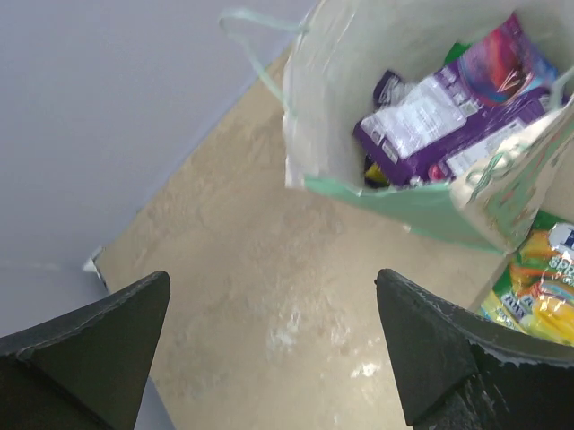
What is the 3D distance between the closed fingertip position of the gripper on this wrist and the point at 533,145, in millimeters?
153

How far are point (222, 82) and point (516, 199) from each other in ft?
1.547

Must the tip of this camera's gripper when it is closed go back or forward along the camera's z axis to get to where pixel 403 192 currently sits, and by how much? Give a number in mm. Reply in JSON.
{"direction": "forward", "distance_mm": 59}

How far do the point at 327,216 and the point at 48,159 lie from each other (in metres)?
0.406

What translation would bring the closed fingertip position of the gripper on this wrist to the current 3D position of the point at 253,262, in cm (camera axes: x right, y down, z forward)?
(-4.8, 4.2, 36.9)

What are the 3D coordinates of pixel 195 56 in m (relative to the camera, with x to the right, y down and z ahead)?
(-0.143, -0.239, 0.514)

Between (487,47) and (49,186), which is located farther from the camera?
(49,186)

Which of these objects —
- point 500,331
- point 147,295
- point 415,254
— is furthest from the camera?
point 415,254

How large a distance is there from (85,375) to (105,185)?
564 millimetres

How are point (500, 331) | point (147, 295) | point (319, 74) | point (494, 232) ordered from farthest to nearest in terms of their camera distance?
1. point (319, 74)
2. point (494, 232)
3. point (147, 295)
4. point (500, 331)

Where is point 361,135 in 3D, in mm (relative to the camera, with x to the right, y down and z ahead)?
(69, -81, 342)

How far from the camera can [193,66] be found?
52.4 centimetres

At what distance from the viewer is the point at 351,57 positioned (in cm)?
33.0

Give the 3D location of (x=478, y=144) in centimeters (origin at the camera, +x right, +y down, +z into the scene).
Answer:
(15.4, -6.0, 28.5)

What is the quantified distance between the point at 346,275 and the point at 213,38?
0.392 m

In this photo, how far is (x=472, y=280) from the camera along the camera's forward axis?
0.396m

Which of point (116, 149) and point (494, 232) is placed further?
point (116, 149)

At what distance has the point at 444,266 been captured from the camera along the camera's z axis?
0.411 meters

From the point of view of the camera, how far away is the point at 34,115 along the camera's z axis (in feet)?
1.453

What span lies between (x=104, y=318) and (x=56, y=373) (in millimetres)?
21

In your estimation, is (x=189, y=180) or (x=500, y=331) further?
(x=189, y=180)

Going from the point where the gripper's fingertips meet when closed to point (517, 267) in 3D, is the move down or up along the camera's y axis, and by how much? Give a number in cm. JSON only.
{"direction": "down", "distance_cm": 2.7}

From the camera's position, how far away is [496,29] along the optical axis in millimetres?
293

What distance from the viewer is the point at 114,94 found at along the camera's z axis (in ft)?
1.590

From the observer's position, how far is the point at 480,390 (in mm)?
70

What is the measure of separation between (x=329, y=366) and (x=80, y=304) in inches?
17.86

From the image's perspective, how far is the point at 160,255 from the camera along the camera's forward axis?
1.952 feet
